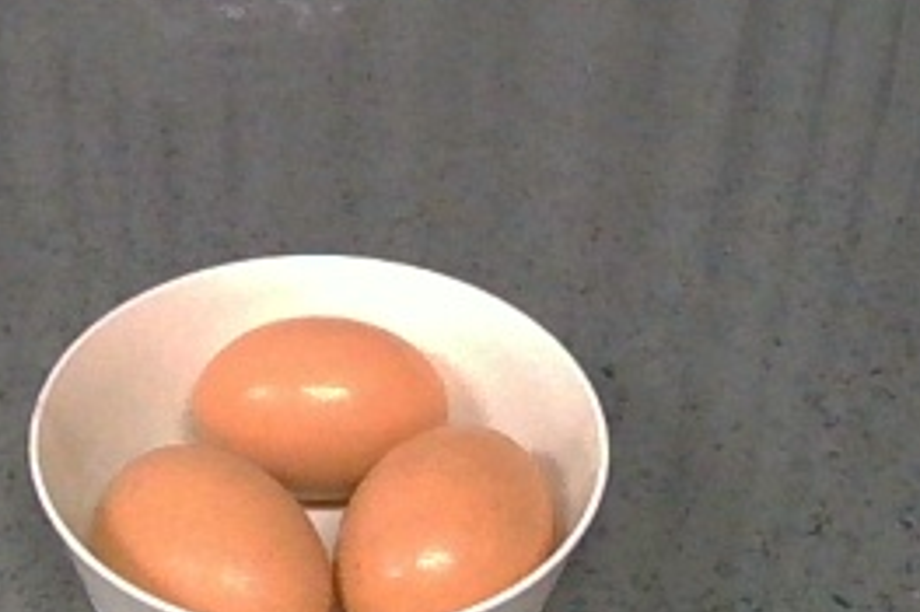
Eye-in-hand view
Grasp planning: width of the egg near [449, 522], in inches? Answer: Approx. 1.8 inches.
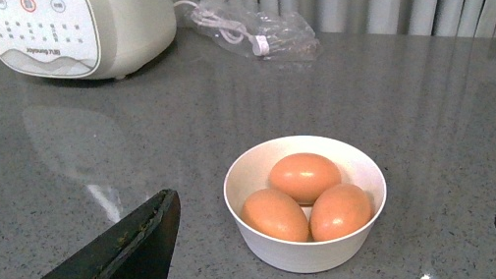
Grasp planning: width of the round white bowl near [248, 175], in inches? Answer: Approx. 4.5 inches.
